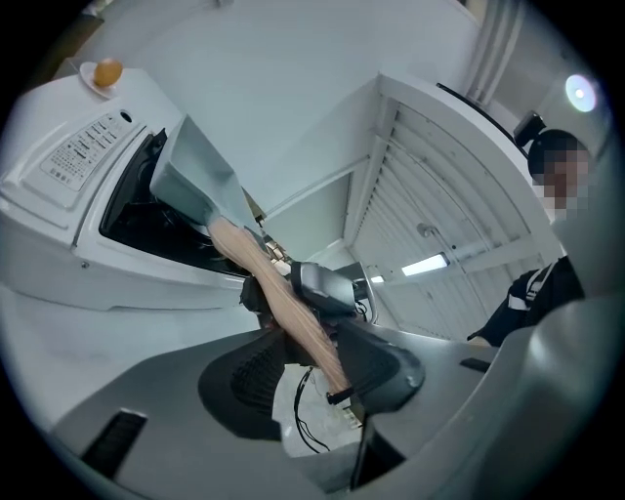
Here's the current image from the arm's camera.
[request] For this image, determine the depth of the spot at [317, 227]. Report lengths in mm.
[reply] It's 3558 mm away.
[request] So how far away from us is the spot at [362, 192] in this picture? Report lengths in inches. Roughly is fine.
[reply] About 104 in from the camera.
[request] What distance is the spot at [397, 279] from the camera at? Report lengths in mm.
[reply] 3420 mm or so.
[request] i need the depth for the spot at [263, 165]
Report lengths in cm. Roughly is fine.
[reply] Estimated at 122 cm.
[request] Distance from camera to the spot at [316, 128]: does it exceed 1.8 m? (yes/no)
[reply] No.
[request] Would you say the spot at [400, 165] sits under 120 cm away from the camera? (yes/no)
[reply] No.
